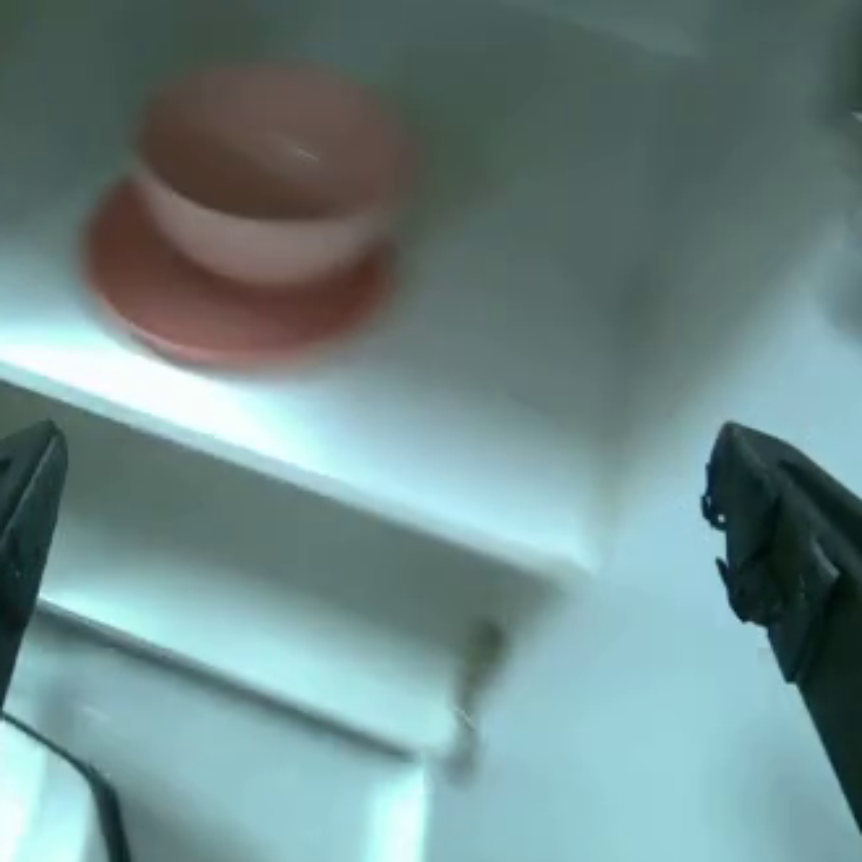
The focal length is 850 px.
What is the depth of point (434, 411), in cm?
44.5
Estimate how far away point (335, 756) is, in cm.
74.4
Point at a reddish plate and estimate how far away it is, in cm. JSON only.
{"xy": [215, 322], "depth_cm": 44.3}
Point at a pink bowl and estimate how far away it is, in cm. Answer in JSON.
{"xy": [272, 168], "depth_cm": 49.0}
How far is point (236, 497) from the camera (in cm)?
71.9
